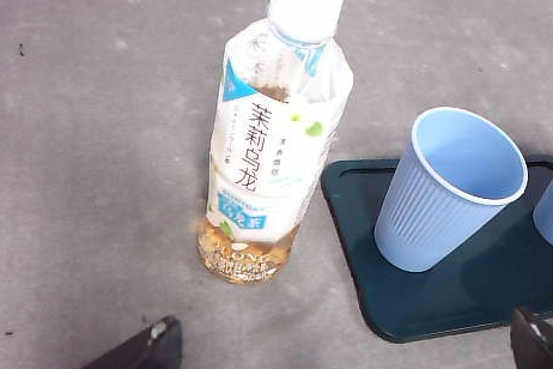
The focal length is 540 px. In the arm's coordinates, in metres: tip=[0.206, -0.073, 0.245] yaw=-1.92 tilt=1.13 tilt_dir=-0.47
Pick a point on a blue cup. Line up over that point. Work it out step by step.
Blue cup: pixel (460, 170)
Going straight down, the gripper lands: below the image
Offset right in the image ≈ 0.123 m
Offset up in the image ≈ 0.229 m
Image right, in the arm's axes = (cos(yaw), sin(yaw)) = (cos(-1.92), sin(-1.92)) = (-0.342, -0.940)
Image up, in the arm's axes = (-sin(yaw), cos(yaw)) = (0.940, -0.342)
Move = offset right × image right + offset up × image up = 0.123 × (-0.342, -0.940) + 0.229 × (0.940, -0.342) = (0.173, -0.194) m
Goal = tip + move = (0.206, -0.073) + (0.173, -0.194) = (0.379, -0.267) m
Distance to move = √(0.173² + (-0.194)²) = 0.260 m
Lined up before the move (within 0.02 m)? 0.260 ≥ 0.02, so no
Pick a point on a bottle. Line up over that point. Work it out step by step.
Bottle: pixel (286, 77)
Going straight down, the gripper lands: below the image
Offset right in the image ≈ -0.019 m
Offset up in the image ≈ 0.144 m
Image right, in the arm's axes = (cos(yaw), sin(yaw)) = (cos(-1.92), sin(-1.92)) = (-0.342, -0.940)
Image up, in the arm's axes = (-sin(yaw), cos(yaw)) = (0.940, -0.342)
Move = offset right × image right + offset up × image up = -0.019 × (-0.342, -0.940) + 0.144 × (0.940, -0.342) = (0.142, -0.031) m
Goal = tip + move = (0.206, -0.073) + (0.142, -0.031) = (0.348, -0.104) m
Distance to move = √(0.142² + (-0.031)²) = 0.145 m
Lined up before the move (within 0.02 m)? 0.145 ≥ 0.02, so no
